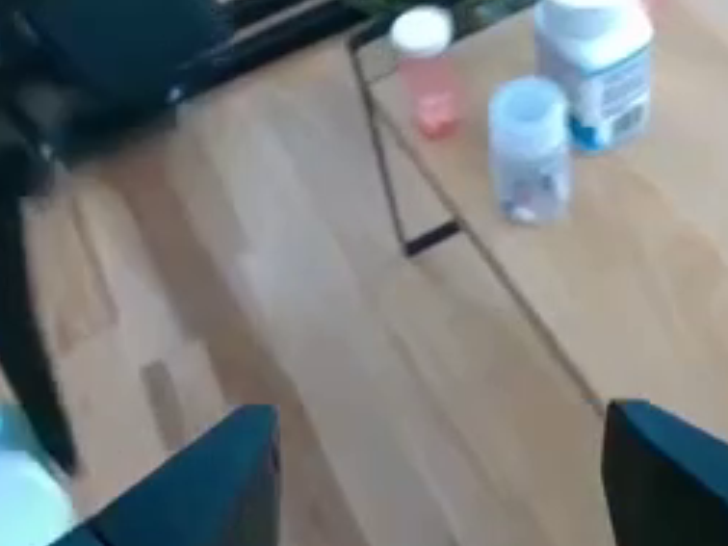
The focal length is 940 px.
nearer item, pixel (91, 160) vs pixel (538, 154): pixel (538, 154)
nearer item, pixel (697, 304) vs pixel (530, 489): pixel (697, 304)
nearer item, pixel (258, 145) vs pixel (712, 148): pixel (712, 148)
